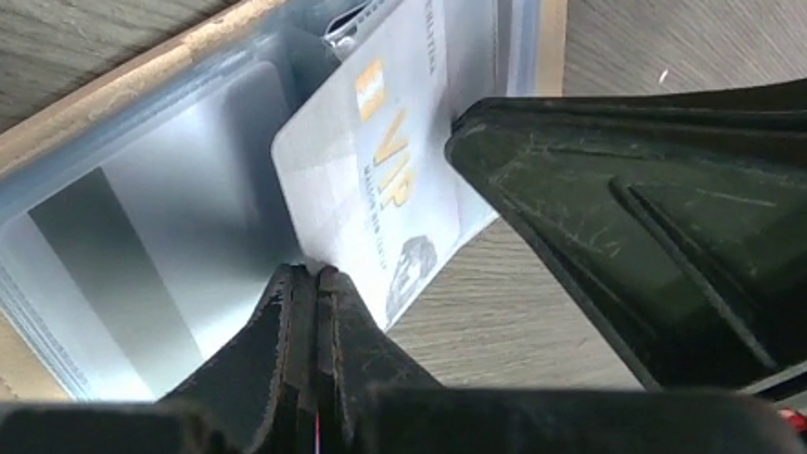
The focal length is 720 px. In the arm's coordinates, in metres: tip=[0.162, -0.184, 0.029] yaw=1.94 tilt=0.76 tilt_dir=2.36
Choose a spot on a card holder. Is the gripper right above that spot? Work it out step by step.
Card holder: at (81, 259)
Where the gripper would land: (277, 260)
Error right in the image ≈ -0.040 m
Error up in the image ≈ 0.020 m
Image right, in the arm's axes = (cos(yaw), sin(yaw)) = (cos(1.94), sin(1.94)) = (-0.361, 0.933)
Image up, in the arm's axes = (-sin(yaw), cos(yaw)) = (-0.933, -0.361)
Move = error right · image right + error up · image up = -0.040 · (-0.361, 0.933) + 0.020 · (-0.933, -0.361) = (-0.004, -0.045) m
Target = tip + move = (0.162, -0.184) + (-0.004, -0.045) = (0.158, -0.229) m
Length of the move = √((-0.004)² + (-0.045)²) = 0.045 m
Lined up (within 0.02 m)? 0.045 ≥ 0.02, so no
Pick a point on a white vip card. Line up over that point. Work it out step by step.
White vip card: at (366, 176)
Where the gripper would land: (277, 260)
Error right in the image ≈ 0.015 m
Error up in the image ≈ 0.021 m
Image right, in the arm's axes = (cos(yaw), sin(yaw)) = (cos(1.94), sin(1.94)) = (-0.361, 0.933)
Image up, in the arm's axes = (-sin(yaw), cos(yaw)) = (-0.933, -0.361)
Move = error right · image right + error up · image up = 0.015 · (-0.361, 0.933) + 0.021 · (-0.933, -0.361) = (-0.025, 0.006) m
Target = tip + move = (0.162, -0.184) + (-0.025, 0.006) = (0.137, -0.178) m
Length of the move = √((-0.025)² + 0.006²) = 0.026 m
Already lined up (within 0.02 m)? 0.026 ≥ 0.02, so no
